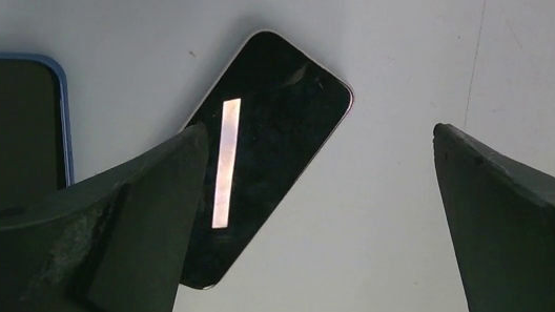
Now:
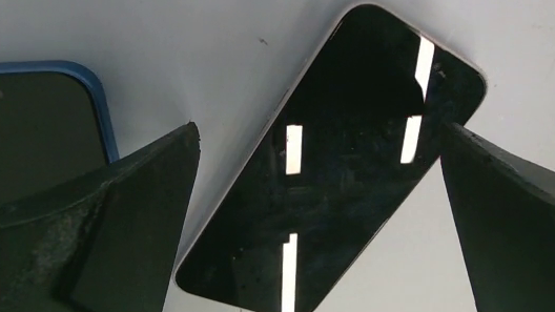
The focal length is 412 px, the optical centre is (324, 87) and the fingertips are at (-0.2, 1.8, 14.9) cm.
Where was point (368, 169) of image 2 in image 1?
[266, 157]
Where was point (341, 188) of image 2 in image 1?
[246, 171]
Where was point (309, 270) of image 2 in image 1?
[218, 242]
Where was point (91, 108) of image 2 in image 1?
[53, 94]
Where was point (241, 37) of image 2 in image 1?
[174, 48]
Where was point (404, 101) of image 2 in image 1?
[293, 103]
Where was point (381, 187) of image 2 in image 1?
[275, 173]
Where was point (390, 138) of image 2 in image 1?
[283, 132]
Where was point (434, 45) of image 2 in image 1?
[315, 64]
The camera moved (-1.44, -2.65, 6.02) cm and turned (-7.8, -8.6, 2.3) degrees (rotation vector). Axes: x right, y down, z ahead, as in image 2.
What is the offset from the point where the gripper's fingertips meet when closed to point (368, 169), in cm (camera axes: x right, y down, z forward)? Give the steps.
Same point in image 1: (266, 157)
Lens distortion: small
Without the rotation = (266, 157) rotated by (7.8, 8.6, -2.3) degrees = (330, 101)
Disparity in y = 101 - 169 = -68 px
Pixels from centre = 101 - 87 = 14 px
Depth = (focal length * move down - pixels from centre * move ahead) / disparity = (412 * (-2.65) - 14 * 6.02) / (-68) = (-1091.8 - 84.28) / (-68) = -1176.08 / (-68) = 17.3 cm
Right of the camera = (x - centre x) * depth / focal length = (368 - 324) * 17.3 / 412 = 1.8 cm
Down from the camera = (y - centre y) * depth / focal length = (169 - 87) * 17.3 / 412 = 3.4 cm
From the fingertips = (right, down, depth) - fingertips = (1.8, 3.4, 17.3) - (-0.2, 1.8, 14.9) = (2.0, 1.6, 2.4) cm
Would the fingertips close on that exact spot? no
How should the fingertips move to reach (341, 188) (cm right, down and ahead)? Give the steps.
Same point in image 1: (246, 171)
Lens distortion: small
Without the rotation = (246, 171) rotated by (7.8, 8.6, -2.3) degrees = (312, 115)
Disparity in y = 115 - 188 = -73 px
Pixels from centre = 115 - 87 = 28 px
Depth = (focal length * move down - pixels from centre * move ahead) / disparity = (412 * (-2.65) - 28 * 6.02) / (-73) = (-1091.8 - 168.56) / (-73) = -1260.36 / (-73) = 17.3 cm
Right of the camera = (x - centre x) * depth / focal length = (341 - 324) * 17.3 / 412 = 0.7 cm
Down from the camera = (y - centre y) * depth / focal length = (188 - 87) * 17.3 / 412 = 4.2 cm
From the fingertips = (right, down, depth) - fingertips = (0.7, 4.2, 17.3) - (-0.2, 1.8, 14.9) = (0.9, 2.4, 2.4) cm
Would the fingertips close on that exact spot? no
